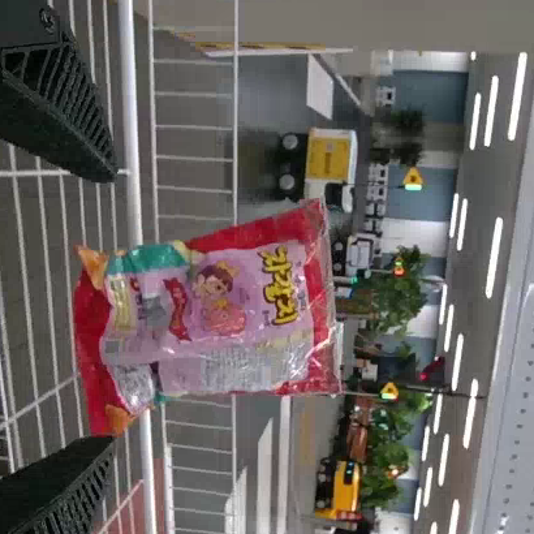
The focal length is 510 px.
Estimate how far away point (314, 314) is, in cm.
44.6
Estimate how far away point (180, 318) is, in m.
0.402
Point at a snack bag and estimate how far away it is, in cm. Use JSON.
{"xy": [225, 311], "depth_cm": 40.7}
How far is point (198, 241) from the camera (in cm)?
43.3
